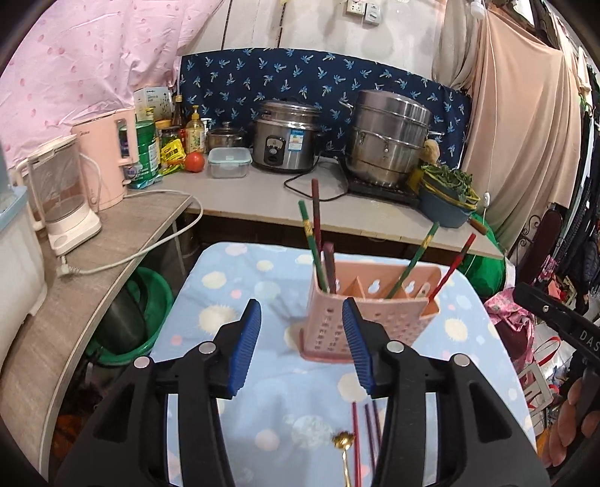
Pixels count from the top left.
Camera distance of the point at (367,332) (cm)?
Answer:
The point at (367,332) sits 8.5 cm from the camera.
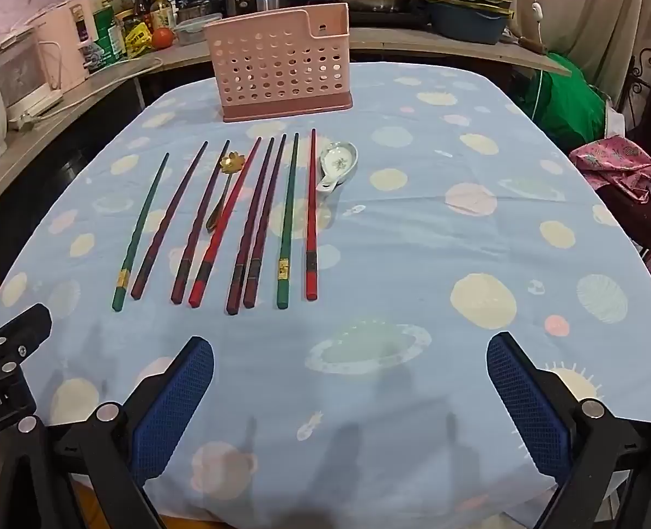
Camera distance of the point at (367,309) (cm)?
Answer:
The point at (367,309) sits 21.7 cm from the camera.
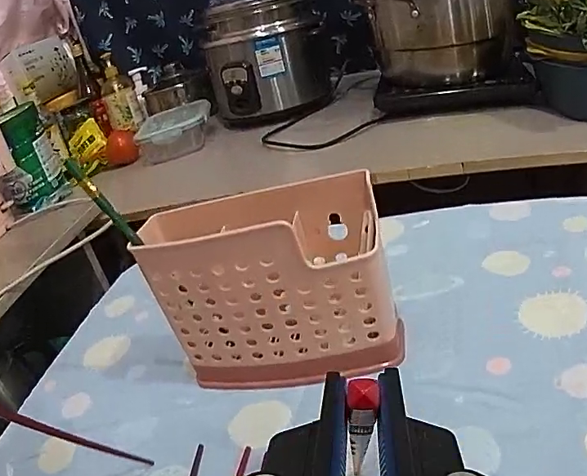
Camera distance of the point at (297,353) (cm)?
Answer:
The point at (297,353) sits 39.2 cm from the camera.
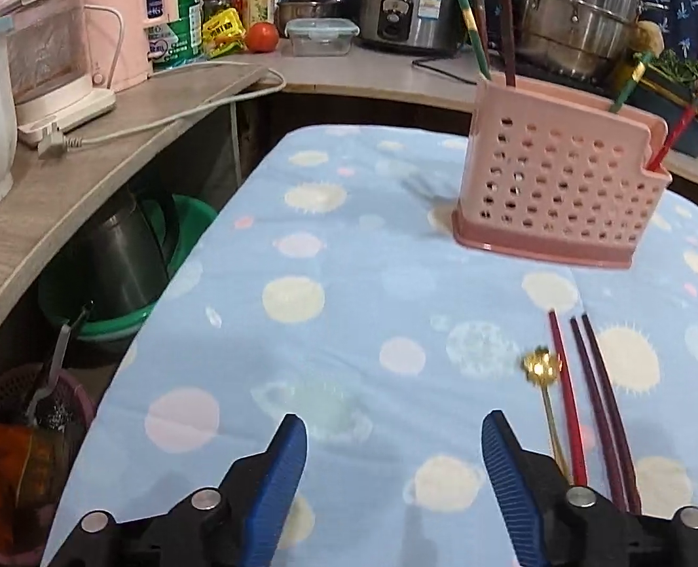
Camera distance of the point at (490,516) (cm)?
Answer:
The point at (490,516) sits 17.4 cm from the camera.
